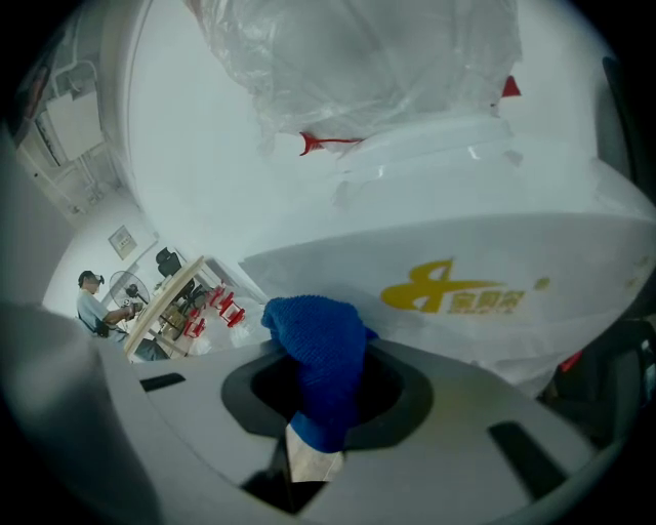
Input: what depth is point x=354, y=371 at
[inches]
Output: 2.7
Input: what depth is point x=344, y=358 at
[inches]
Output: 2.7
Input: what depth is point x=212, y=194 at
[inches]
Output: 20.7
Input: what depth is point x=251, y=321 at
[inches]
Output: 27.2
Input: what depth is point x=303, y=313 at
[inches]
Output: 3.0
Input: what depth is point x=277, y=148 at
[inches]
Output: 11.8
